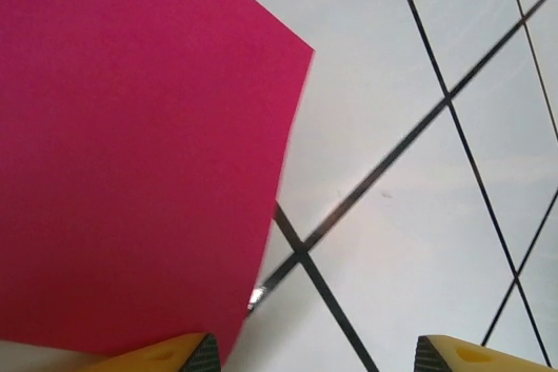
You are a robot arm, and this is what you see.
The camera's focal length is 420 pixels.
Question: Current distance from fingertips to the pink sheet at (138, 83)? (Unit: inches) Return JSON.
Answer: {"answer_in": 2.8}

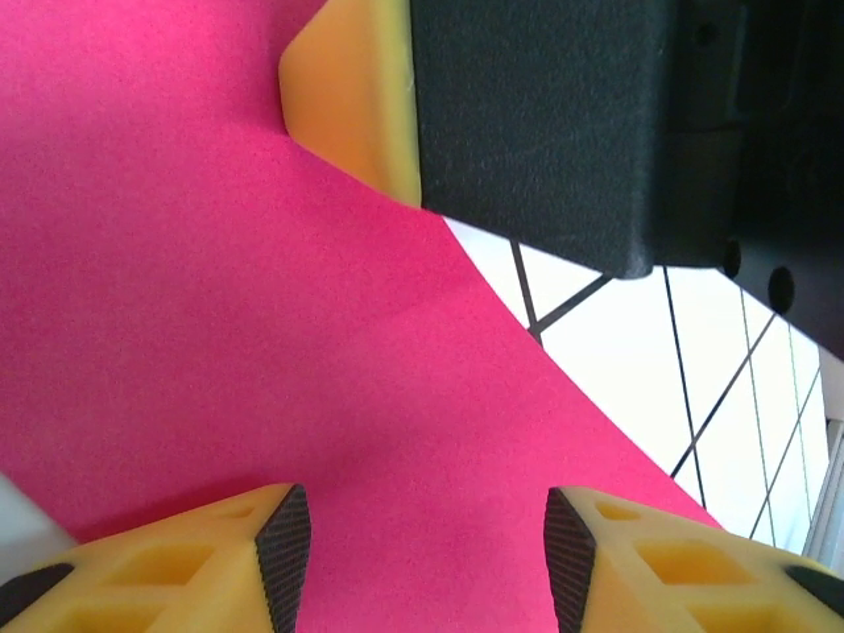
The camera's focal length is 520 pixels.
Question: Current distance from fingertips to the pink sheet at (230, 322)? (Unit: inches) Return JSON.
Answer: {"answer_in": 1.9}

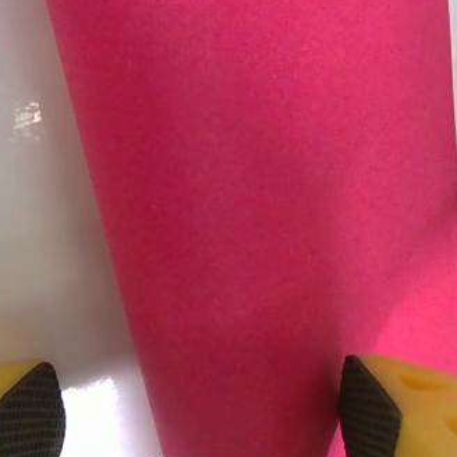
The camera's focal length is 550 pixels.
Question: Current distance from fingertips to the pink sheet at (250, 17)? (Unit: inches) Return JSON.
Answer: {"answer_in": 2.4}

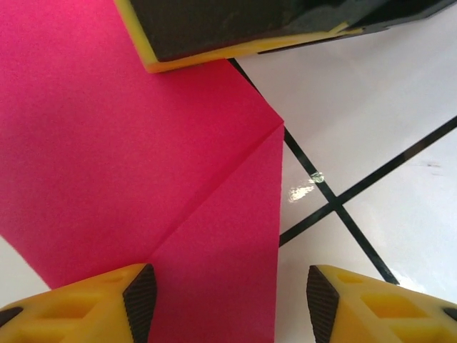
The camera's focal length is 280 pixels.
Question: Current distance from fingertips to the paper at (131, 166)? (Unit: inches) Return JSON.
Answer: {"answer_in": 1.9}

